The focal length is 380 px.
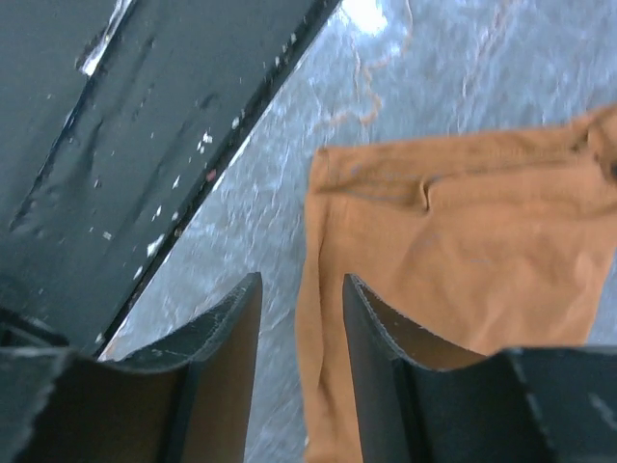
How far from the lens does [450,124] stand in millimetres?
179

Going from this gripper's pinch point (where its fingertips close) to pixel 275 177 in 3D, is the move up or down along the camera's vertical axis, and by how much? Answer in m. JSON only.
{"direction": "up", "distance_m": 0.047}

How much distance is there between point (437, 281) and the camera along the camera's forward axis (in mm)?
204

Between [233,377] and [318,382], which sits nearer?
[233,377]

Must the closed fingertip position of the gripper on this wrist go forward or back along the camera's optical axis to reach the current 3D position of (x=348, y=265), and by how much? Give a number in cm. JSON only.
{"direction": "forward", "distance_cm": 4.6}

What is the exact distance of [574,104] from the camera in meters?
0.181

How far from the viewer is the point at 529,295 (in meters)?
0.208

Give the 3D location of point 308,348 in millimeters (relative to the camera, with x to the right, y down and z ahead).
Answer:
(1, 64, 207)

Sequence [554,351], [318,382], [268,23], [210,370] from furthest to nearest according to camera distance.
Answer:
[318,382] > [268,23] > [210,370] > [554,351]

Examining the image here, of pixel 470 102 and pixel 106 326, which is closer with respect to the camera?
pixel 470 102

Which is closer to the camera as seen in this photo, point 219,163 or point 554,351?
point 554,351

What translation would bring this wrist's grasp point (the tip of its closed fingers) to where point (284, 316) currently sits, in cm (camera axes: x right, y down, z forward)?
(-1.0, 2.5, 5.7)

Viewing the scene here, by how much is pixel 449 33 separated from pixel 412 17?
0.061 ft

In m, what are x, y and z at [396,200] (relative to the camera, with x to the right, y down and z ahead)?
(0.044, -0.016, 0.185)

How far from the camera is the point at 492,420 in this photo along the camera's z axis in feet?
0.126

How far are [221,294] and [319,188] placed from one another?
0.076 meters

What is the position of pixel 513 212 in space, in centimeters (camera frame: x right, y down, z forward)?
(10.8, -1.0, 19.6)

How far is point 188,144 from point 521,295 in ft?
0.632

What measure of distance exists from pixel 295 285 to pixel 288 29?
0.400 ft

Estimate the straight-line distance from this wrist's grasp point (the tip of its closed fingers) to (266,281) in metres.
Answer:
0.053

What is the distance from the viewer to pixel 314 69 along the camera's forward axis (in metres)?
0.167

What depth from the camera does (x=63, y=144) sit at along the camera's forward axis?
0.165m

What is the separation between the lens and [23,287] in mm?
185

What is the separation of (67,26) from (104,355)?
16.0 centimetres

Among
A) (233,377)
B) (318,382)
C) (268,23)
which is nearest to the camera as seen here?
(233,377)

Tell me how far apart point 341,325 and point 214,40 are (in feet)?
0.492

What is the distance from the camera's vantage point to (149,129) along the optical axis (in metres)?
0.168
